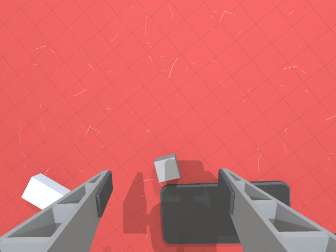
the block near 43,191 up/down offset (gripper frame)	6.8 cm down
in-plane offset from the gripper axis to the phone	4.5 cm to the right; 8.7 cm down
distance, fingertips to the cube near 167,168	8.2 cm
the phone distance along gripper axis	7.4 cm
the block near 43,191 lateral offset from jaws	14.1 cm to the left
